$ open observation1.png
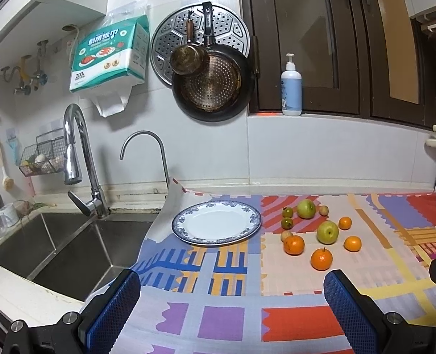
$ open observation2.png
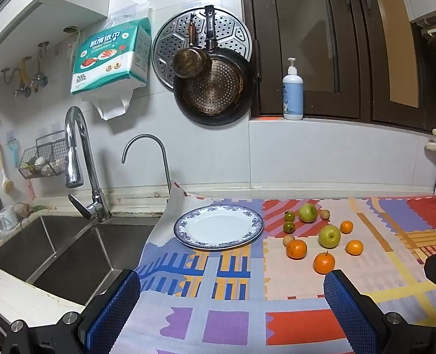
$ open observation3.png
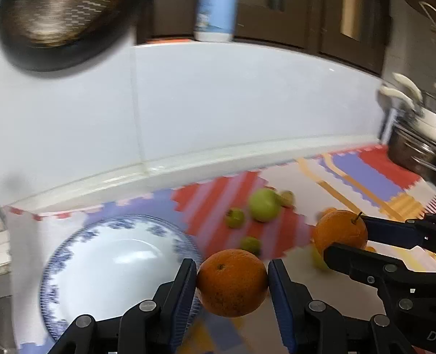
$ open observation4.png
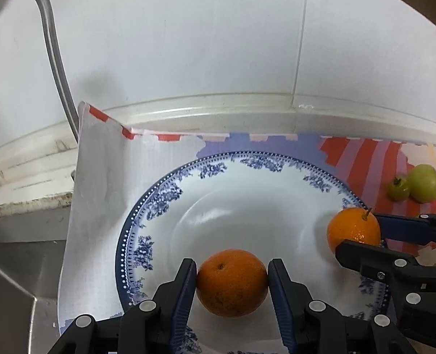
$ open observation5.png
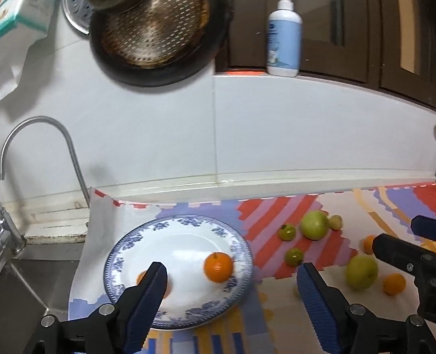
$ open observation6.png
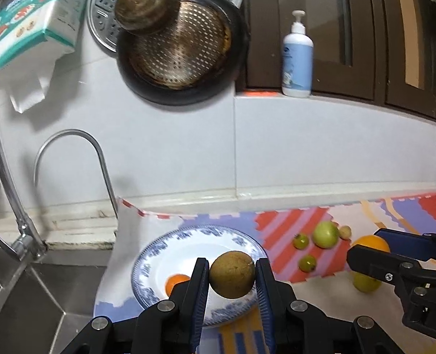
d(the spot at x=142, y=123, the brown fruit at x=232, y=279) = 36.6 centimetres.
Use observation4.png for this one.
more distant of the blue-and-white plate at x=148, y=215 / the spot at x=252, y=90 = The spot at x=252, y=90.
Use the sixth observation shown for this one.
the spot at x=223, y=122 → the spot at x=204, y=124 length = 3.5 centimetres.
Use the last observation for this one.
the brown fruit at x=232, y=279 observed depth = 10.0 centimetres.
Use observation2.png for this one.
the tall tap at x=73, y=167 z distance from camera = 42.1 centimetres.
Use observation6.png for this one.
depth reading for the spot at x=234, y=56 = 33.1 centimetres.
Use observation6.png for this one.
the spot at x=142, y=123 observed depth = 39.7 centimetres.
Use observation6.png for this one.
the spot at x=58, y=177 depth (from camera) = 42.5 centimetres.
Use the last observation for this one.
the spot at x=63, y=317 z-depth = 25.7 centimetres.
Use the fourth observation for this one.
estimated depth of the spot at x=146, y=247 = 15.6 centimetres.
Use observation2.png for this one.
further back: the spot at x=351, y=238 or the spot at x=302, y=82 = The spot at x=302, y=82.
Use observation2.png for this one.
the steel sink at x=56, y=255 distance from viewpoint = 49.0 centimetres.
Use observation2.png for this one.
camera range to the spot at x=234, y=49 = 55.2 centimetres.
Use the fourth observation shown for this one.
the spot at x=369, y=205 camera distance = 19.4 centimetres.
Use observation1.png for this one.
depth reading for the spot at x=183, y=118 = 64.1 centimetres.
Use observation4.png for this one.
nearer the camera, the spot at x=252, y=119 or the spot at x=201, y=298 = The spot at x=201, y=298.
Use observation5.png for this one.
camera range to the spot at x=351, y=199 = 43.1 centimetres.
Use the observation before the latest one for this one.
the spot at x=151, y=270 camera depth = 9.7 centimetres.
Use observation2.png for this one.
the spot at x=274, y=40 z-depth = 58.7 centimetres.
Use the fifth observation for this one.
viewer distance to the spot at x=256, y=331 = 20.4 centimetres.
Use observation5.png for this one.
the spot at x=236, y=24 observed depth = 36.2 centimetres.
